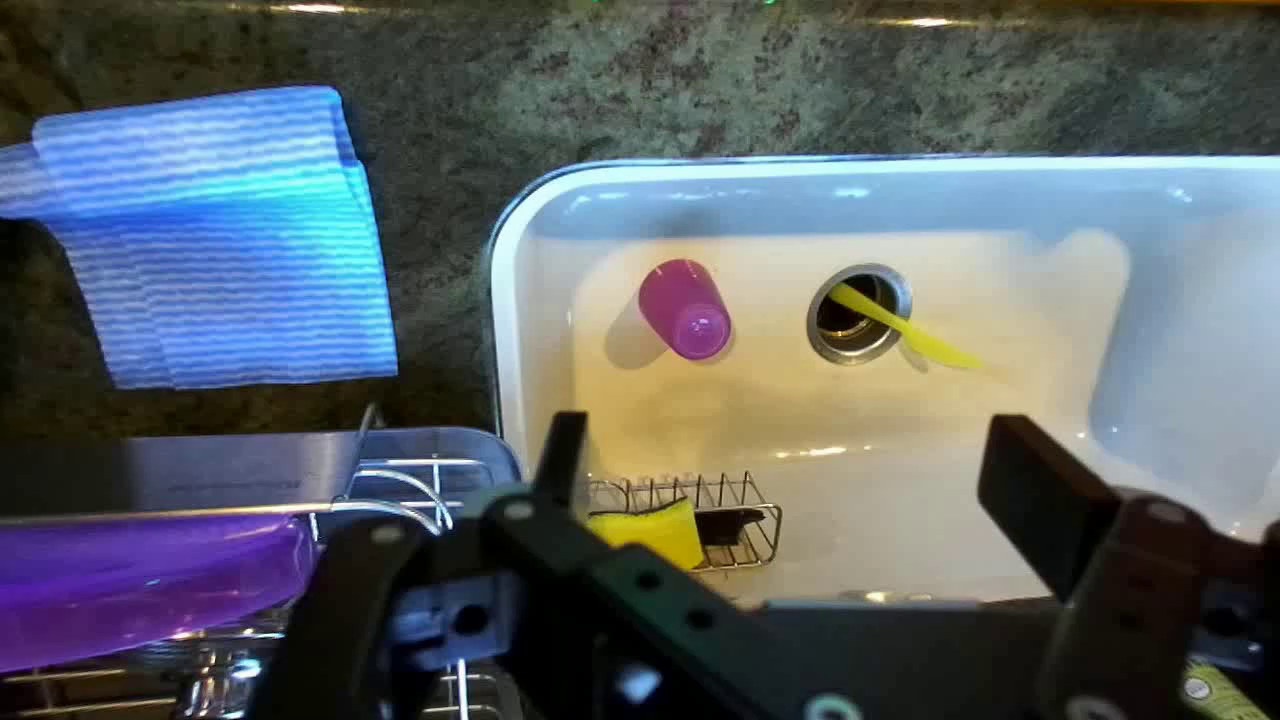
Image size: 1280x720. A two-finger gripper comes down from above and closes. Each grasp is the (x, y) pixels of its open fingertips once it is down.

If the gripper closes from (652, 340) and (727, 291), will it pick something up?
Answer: Yes

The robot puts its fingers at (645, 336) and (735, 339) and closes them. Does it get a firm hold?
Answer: Yes

